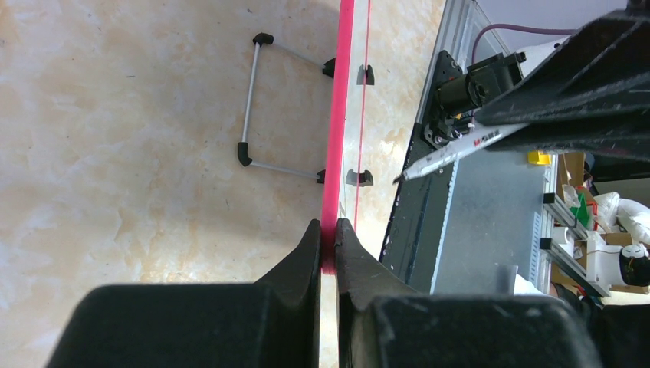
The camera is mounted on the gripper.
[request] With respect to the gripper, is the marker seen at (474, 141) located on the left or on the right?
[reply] right
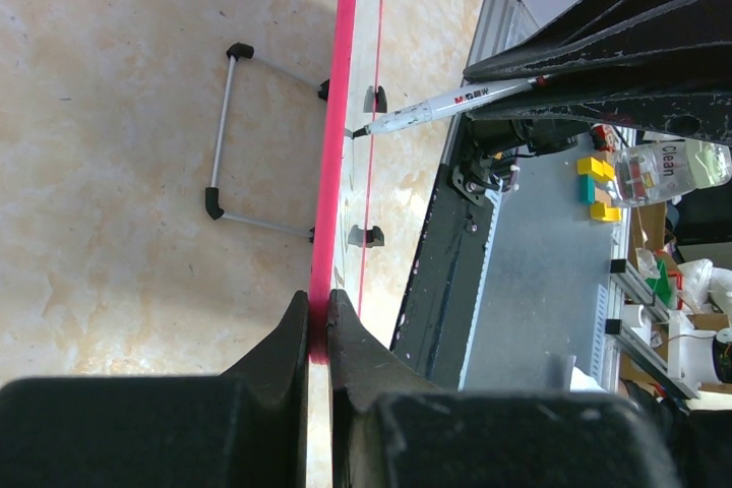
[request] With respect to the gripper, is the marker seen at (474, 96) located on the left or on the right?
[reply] right
